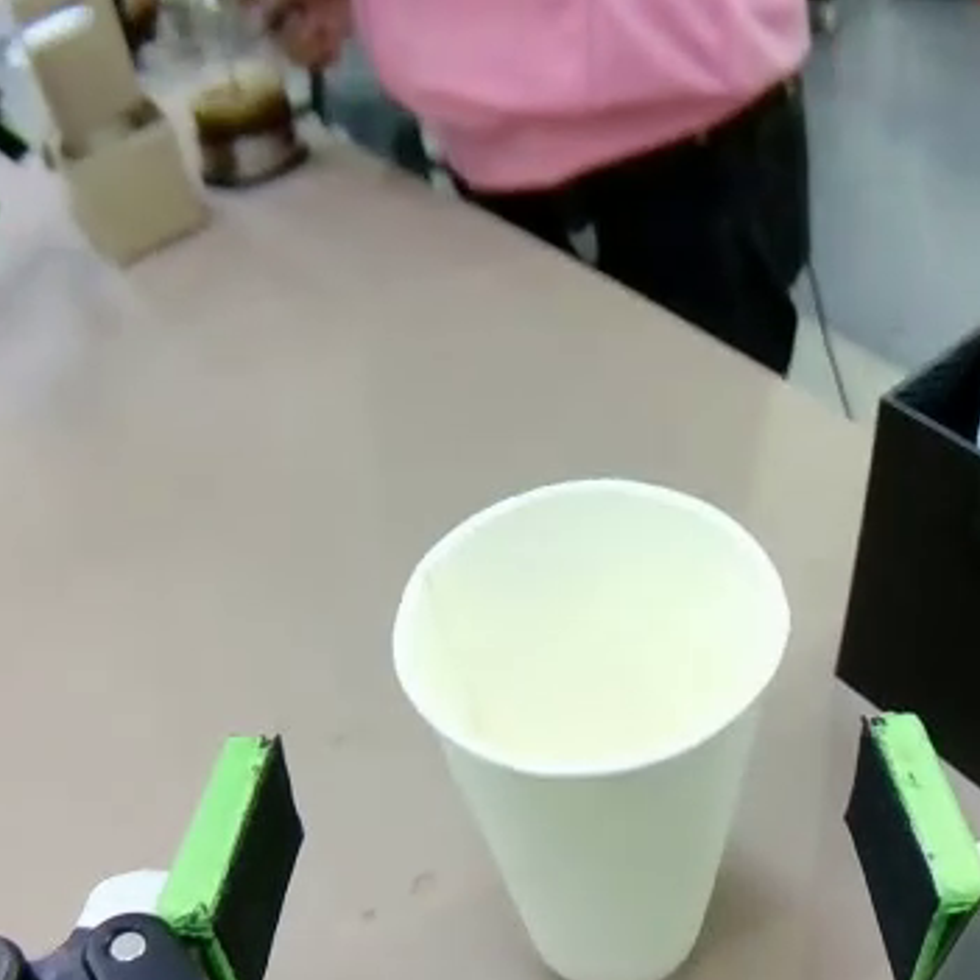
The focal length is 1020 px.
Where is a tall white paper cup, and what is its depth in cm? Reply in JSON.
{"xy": [590, 635], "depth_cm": 28.2}
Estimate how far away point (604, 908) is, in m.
0.252
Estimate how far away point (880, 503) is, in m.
0.328
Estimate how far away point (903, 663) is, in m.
0.359
